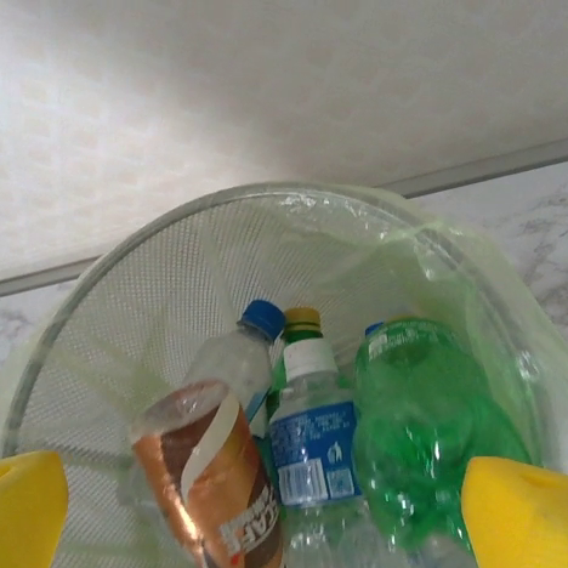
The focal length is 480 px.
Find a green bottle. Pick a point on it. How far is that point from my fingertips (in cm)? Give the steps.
Where the fingertips would meet: pixel (265, 479), depth ≈ 9.3 cm
Green bottle: pixel (427, 412), depth ≈ 17.0 cm
Forward = object depth - fingertip depth = 17.0 - 9.3 = 7.7 cm
Right of the fingertips ≈ 5.8 cm
Down from the fingertips ≈ 0.6 cm
Straight-line distance = sqrt(forward^2 + right^2 + down^2) = sqrt(7.7^2 + 5.8^2 + 0.6^2) = 9.7 cm
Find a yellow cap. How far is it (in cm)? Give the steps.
Location: (301, 318)
Opposite edges: (287, 319), (319, 319)
Size in pixels = 319 - 287 = 32 px
Real size ≈ 2.4 cm
Depth = focal length * real size / size in pixels = 480 * 2.4 / 32 = 36.0 cm
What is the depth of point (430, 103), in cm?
46.6
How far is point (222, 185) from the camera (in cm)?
57.5
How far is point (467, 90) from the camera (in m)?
0.45
